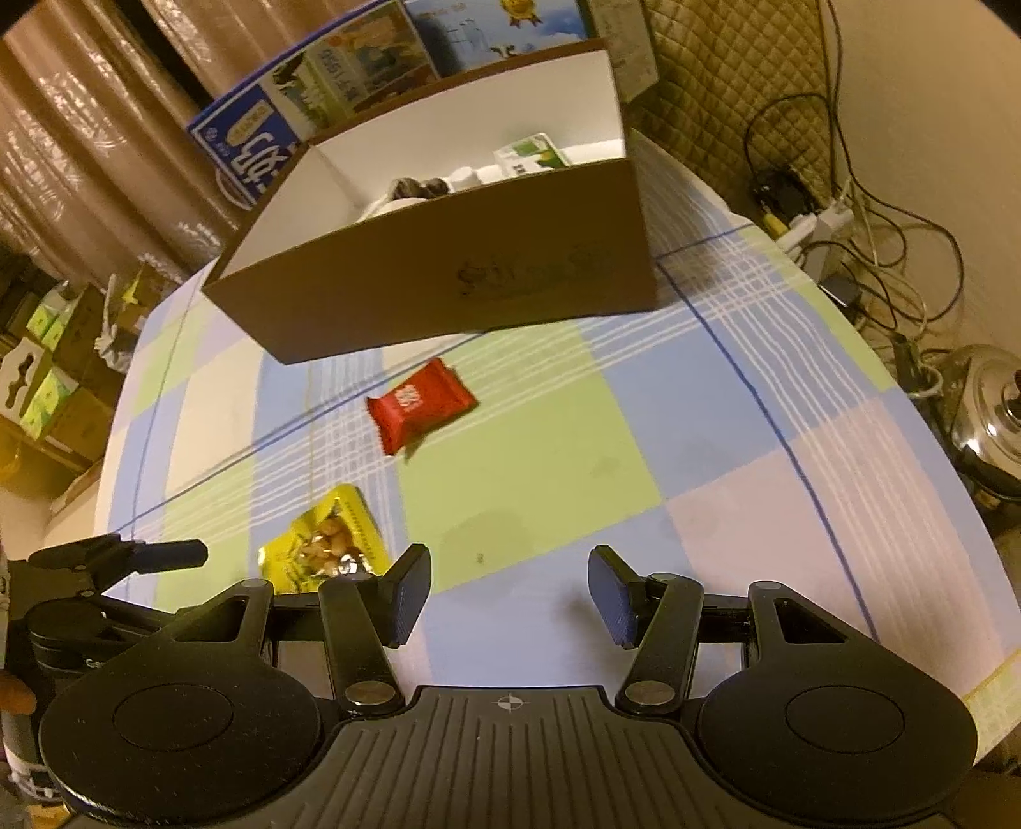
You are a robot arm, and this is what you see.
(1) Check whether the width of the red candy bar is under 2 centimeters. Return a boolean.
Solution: false
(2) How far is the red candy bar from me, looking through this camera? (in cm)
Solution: about 31.3 centimeters
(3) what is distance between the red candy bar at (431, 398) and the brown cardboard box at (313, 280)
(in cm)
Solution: about 12.4 centimeters
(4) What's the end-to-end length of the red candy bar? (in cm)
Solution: about 6.4 centimeters
